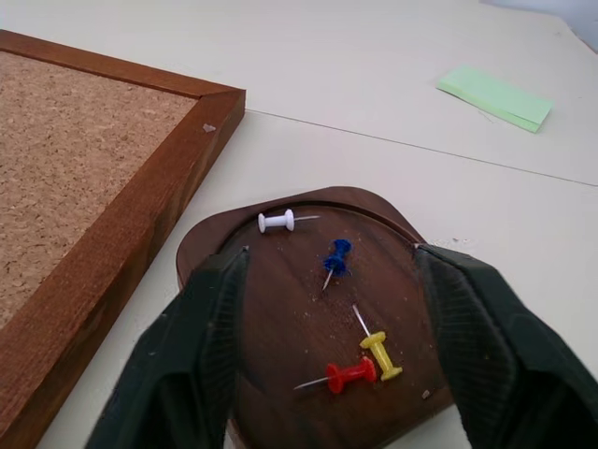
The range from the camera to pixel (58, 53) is 7.7 inches.
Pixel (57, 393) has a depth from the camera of 3.7 inches.
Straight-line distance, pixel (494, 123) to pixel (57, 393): 11.2 inches.
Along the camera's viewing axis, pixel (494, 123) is 10.1 inches out.
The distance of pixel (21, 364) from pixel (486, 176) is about 8.8 inches.
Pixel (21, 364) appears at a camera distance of 3.5 inches.
